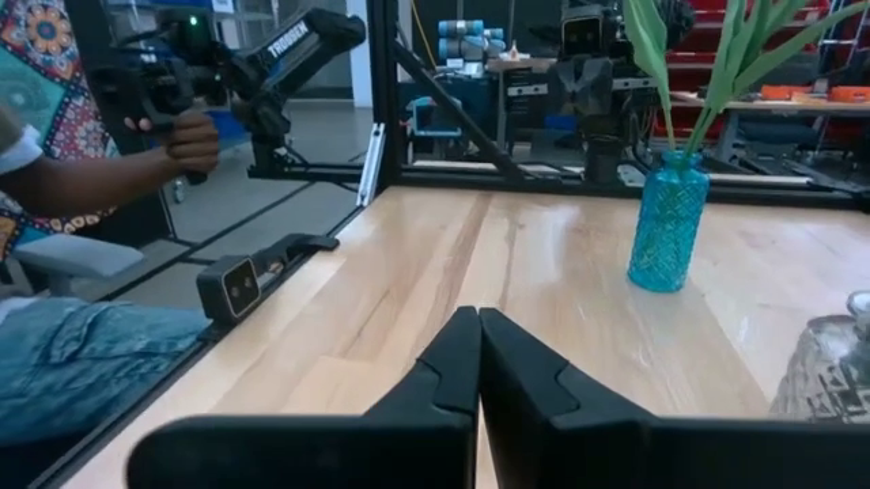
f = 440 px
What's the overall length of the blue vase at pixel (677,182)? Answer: Around 0.128 metres.
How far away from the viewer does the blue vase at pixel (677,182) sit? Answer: Around 0.397 metres.
